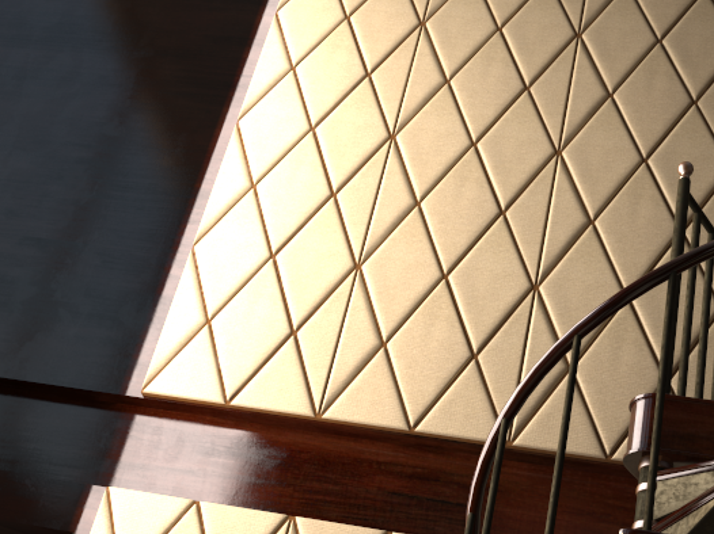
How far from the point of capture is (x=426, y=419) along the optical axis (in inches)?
147

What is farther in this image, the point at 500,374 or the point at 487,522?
the point at 500,374

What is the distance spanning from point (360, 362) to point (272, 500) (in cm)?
52

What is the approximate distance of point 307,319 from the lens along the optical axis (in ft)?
13.2

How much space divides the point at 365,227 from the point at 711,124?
1.29 metres

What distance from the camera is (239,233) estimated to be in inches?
167

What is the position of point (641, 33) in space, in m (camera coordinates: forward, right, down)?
(4.58, 1.07, -0.88)

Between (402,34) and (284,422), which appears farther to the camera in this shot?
(402,34)

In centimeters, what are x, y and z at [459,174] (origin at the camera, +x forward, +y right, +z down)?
(428, 36, -33)

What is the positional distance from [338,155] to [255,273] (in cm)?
57

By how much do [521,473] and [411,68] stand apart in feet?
5.60

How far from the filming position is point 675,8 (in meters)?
4.63

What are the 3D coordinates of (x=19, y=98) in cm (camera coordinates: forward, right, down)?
(479, -133, -66)

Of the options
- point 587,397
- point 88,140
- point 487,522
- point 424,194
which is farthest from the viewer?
point 88,140

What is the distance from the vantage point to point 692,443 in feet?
9.53

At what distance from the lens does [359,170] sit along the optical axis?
4361 mm

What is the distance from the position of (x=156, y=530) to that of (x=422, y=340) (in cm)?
103

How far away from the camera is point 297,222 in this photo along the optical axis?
423cm

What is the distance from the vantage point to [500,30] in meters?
4.69

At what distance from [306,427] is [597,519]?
37.7 inches

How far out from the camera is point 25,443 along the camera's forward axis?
3.95m

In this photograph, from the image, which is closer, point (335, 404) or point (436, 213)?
point (335, 404)

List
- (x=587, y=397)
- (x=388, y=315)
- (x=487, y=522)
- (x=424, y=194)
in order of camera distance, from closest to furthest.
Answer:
(x=487, y=522) < (x=587, y=397) < (x=388, y=315) < (x=424, y=194)
